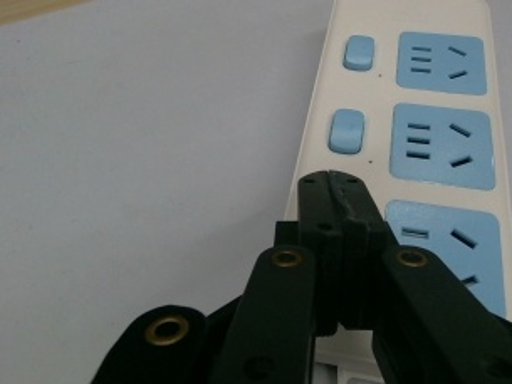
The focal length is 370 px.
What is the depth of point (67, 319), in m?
0.132
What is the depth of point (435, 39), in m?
0.152
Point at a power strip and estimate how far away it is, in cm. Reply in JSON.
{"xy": [405, 126], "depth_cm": 13.0}
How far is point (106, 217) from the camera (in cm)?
15.2
